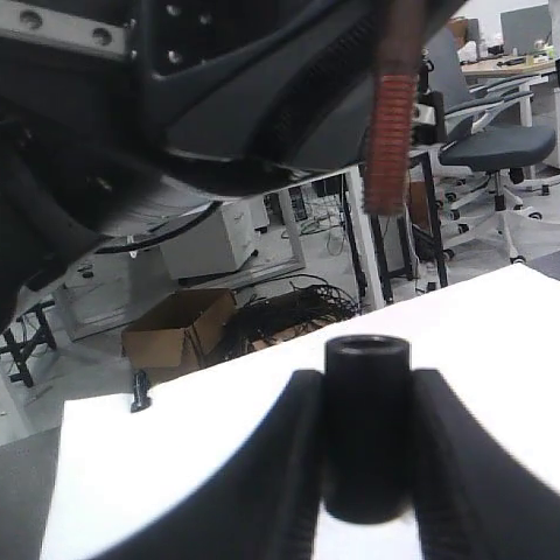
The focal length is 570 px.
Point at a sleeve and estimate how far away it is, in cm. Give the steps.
Pixel: (368, 433)
Opposite edges: (367, 335), (367, 524)
Size in the image = 524 - 335 = 189 px
Real size ~ 3.4 cm
Distance from the camera = focal length * real size / size in the image = 570 * 3.4 / 189 = 10.3 cm
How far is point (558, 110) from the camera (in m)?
3.319
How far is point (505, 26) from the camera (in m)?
3.556
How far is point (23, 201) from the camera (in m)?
0.221
